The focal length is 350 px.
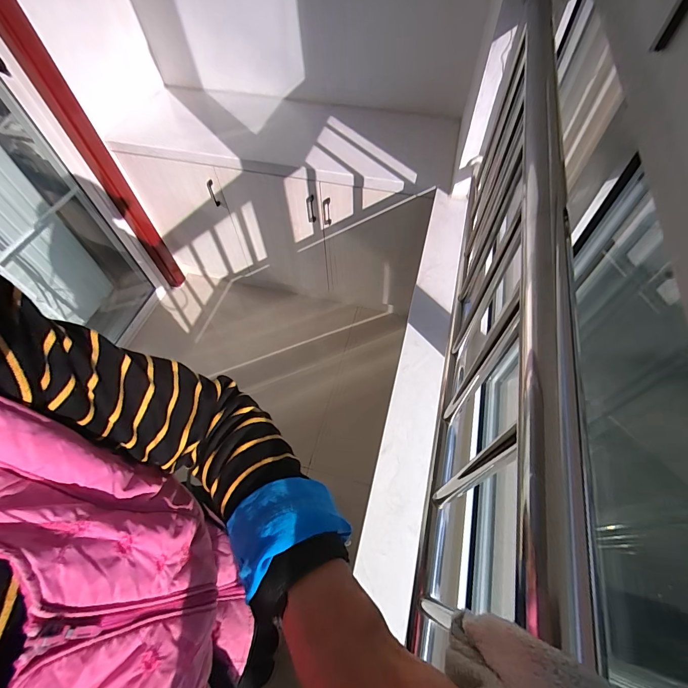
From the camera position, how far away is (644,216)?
0.38m

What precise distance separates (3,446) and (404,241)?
1270 millimetres

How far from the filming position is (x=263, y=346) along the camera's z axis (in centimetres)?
172.9

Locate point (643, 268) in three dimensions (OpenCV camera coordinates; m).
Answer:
(0.363, -0.092, 0.427)

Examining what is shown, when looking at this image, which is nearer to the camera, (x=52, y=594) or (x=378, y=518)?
(x=52, y=594)

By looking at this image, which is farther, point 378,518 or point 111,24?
point 111,24

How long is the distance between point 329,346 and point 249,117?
965 millimetres

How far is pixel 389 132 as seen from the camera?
4.466 ft

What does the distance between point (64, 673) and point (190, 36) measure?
1.93m

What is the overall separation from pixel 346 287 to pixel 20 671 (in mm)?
1549

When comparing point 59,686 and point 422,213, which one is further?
point 422,213

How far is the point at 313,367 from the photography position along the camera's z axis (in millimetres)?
1641

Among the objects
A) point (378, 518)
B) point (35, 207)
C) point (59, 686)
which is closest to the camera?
point (59, 686)

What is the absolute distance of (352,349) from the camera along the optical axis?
1.60 meters

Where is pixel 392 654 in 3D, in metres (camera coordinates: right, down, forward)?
(0.025, 0.164, 0.186)

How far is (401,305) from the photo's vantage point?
5.364 ft

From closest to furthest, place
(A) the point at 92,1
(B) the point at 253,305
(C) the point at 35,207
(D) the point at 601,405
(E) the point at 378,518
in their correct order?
(D) the point at 601,405 < (E) the point at 378,518 < (A) the point at 92,1 < (C) the point at 35,207 < (B) the point at 253,305

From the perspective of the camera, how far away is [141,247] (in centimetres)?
157.8

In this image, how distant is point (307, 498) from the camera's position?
247 millimetres

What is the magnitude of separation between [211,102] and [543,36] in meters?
1.23

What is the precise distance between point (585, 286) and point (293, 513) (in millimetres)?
459

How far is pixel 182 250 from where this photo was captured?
5.569ft

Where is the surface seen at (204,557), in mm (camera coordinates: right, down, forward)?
(-114, 174, 288)
